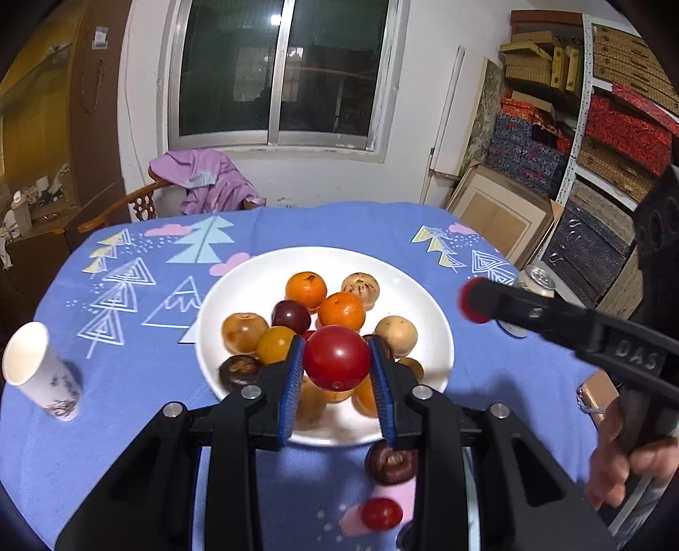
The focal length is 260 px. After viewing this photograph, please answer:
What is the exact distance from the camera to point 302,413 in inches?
6.41

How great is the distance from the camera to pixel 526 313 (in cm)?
9.3

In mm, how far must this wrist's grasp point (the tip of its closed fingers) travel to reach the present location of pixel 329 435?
85

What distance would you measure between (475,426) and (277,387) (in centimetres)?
6.7

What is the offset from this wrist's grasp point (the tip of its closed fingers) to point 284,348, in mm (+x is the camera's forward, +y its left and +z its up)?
(67, 39, -20)

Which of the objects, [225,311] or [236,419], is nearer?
[236,419]

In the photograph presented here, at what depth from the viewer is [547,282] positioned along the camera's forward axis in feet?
0.864

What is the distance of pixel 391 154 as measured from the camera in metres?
1.276

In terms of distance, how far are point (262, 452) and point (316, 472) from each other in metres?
0.046

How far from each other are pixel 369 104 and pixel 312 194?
23.86 inches

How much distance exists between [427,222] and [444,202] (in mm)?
1156

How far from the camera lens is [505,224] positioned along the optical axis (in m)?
1.065

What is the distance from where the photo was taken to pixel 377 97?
114.5 centimetres

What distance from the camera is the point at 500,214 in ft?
3.593

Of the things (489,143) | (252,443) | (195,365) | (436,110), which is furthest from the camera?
(489,143)

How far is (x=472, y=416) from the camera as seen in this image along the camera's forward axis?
0.067 meters

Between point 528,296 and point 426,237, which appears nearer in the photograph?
point 528,296

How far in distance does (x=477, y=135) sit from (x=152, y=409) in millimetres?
1764

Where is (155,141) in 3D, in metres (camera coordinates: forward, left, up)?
(0.896, 0.859, 0.660)

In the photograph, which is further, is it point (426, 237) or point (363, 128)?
point (363, 128)

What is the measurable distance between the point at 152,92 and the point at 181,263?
3.646 ft

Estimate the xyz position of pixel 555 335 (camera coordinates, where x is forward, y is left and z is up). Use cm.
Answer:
(7.9, -9.2, -2.4)

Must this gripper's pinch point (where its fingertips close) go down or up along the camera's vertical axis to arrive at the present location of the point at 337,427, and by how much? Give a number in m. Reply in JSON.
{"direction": "down", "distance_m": 0.082}

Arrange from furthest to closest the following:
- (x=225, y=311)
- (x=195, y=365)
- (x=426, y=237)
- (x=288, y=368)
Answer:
(x=426, y=237), (x=225, y=311), (x=195, y=365), (x=288, y=368)

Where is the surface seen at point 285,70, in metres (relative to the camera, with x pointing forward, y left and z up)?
(0.968, 0.248, 1.039)

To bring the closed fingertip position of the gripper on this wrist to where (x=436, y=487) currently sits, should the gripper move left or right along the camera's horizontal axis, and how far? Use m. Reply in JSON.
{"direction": "right", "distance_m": 0.023}

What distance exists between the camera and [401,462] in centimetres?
15.7
